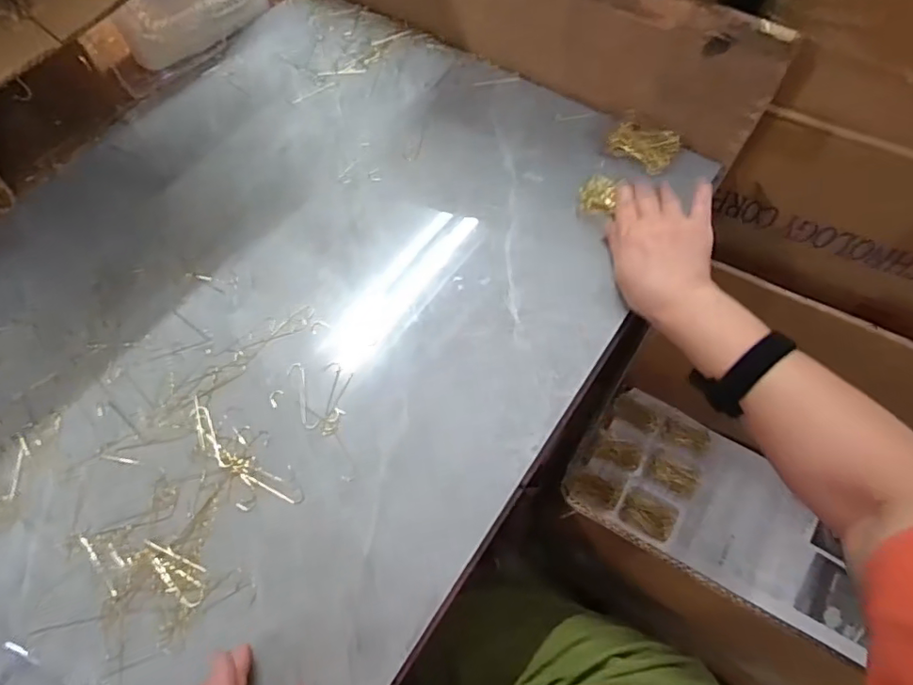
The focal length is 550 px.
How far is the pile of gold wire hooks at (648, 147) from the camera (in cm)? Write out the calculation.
Edge pixels: (612, 129), (673, 160)
Real size ~ 7.4 cm
Size in the image = sqrt((673 - 612)**2 + (160 - 129)**2) = 68 px
Distance from the camera = focal length * real size / size in the image = 550 * 7.4 / 68 = 59.9 cm
